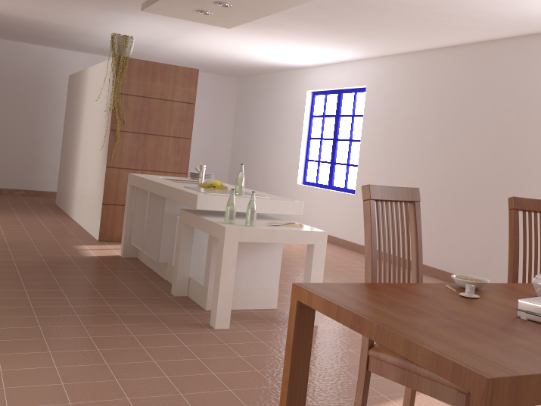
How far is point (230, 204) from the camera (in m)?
4.407
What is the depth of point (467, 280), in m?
2.346
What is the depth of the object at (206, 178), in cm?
665.0
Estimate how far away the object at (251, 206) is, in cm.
441.1
